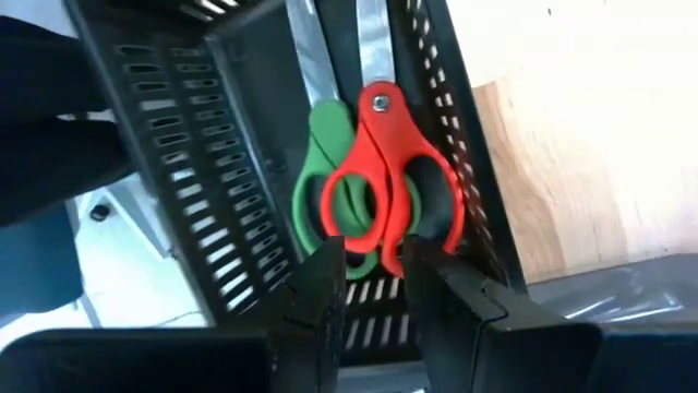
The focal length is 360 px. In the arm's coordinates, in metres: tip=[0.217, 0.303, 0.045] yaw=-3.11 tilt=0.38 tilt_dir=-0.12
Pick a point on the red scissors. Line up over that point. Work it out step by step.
Red scissors: pixel (425, 218)
Going straight down, the gripper lands at: (405, 219)
Error right in the picture ~ 0.007 m
Error up in the picture ~ -0.003 m
Picture right, in the arm's axes = (cos(yaw), sin(yaw)) = (cos(-3.11), sin(-3.11)) = (-1.000, -0.032)
Picture up, in the arm's axes = (-sin(yaw), cos(yaw)) = (0.032, -1.000)
Move = error right * picture right + error up * picture up = 0.007 * (-1.000, -0.032) + (-0.003) * (0.032, -1.000) = (-0.007, 0.003) m
Target = tip + move = (0.217, 0.303) + (-0.007, 0.003) = (0.210, 0.306) m
Length of the move = sqrt((-0.007)**2 + 0.003**2) = 0.008 m
Lined up before the move (within 0.02 m)? 0.008 < 0.02, so yes
